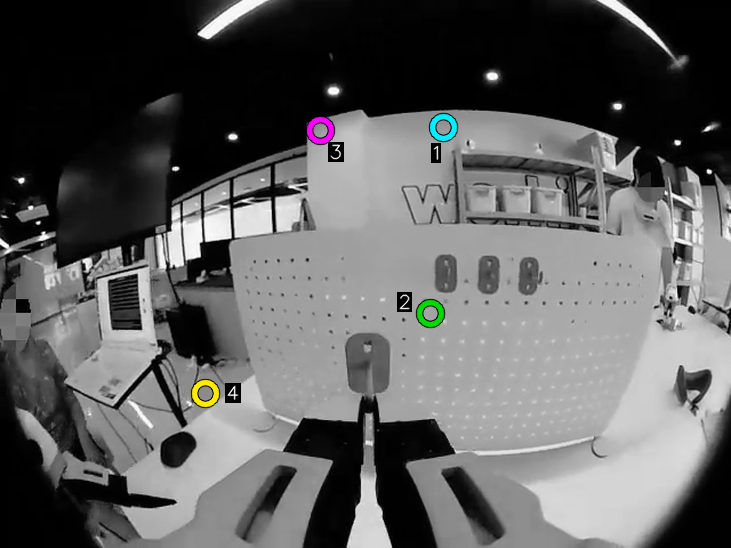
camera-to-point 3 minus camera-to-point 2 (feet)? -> 7.0
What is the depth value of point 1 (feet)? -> 7.4
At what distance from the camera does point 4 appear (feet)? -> 4.9
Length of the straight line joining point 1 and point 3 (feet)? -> 4.7
